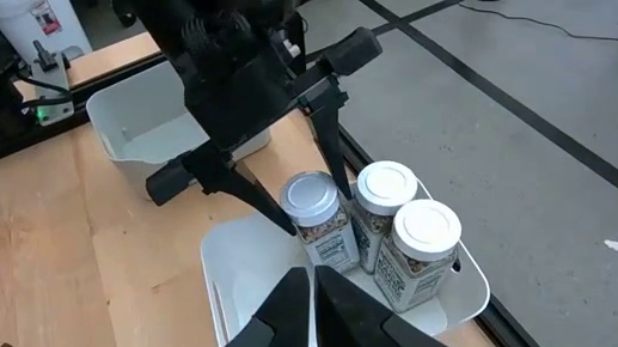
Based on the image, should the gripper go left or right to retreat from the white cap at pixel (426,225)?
Left.

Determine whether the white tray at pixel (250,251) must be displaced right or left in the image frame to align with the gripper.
Right.

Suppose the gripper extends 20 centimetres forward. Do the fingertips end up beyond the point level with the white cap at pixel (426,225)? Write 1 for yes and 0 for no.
1

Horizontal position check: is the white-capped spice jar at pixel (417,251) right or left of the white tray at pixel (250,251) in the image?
Right.

